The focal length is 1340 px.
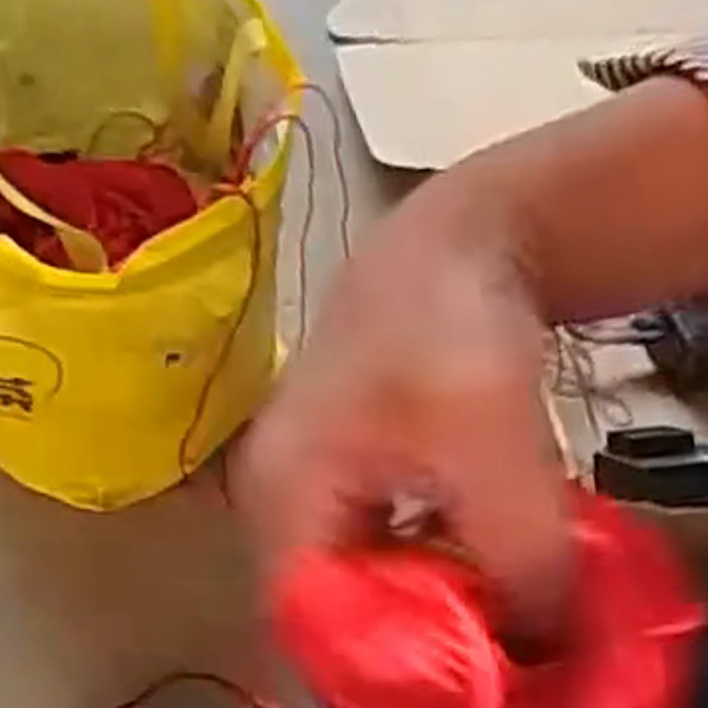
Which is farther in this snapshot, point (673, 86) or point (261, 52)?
point (261, 52)

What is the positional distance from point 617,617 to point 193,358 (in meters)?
0.44

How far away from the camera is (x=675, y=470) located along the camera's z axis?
31.74 inches

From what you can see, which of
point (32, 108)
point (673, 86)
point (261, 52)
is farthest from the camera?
point (32, 108)

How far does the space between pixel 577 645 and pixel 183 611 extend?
0.49m

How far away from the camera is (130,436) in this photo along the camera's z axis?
0.79 metres

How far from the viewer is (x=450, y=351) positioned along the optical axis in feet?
1.02

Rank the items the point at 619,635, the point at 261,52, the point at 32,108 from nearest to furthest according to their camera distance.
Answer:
the point at 619,635, the point at 261,52, the point at 32,108

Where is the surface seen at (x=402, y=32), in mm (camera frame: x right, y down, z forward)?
(39, -269, 1139)

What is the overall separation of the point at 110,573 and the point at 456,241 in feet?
1.66

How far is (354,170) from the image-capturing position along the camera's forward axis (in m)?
0.92

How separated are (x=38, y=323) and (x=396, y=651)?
0.45m

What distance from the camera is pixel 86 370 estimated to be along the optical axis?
734 millimetres

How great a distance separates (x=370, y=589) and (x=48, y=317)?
1.438 ft

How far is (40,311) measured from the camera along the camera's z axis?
687mm

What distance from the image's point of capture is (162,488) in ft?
2.72

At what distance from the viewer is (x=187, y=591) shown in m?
0.79

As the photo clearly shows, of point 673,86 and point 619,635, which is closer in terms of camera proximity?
point 619,635

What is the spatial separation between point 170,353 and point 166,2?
245 millimetres

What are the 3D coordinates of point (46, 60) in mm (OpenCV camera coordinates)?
(-197, -188, 844)

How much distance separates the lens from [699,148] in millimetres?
372

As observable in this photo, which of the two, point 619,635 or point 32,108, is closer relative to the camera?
point 619,635

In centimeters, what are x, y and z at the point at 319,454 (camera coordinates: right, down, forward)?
(-0.9, 2.4, 31.9)
